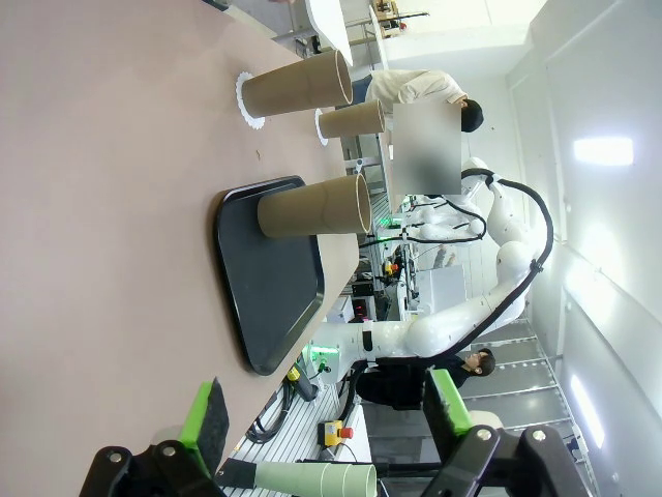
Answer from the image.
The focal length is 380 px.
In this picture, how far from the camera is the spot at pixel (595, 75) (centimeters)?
250.3 centimeters.
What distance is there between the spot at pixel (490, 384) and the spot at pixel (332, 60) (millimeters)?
Around 4359 millimeters, point to point.
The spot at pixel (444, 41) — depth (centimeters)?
Its depth is about 358.5 centimeters.
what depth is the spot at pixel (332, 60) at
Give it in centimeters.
Looks like 47.9 centimeters.
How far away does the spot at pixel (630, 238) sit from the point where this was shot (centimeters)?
Around 240.1 centimeters.
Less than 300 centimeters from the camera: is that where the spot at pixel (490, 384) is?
no
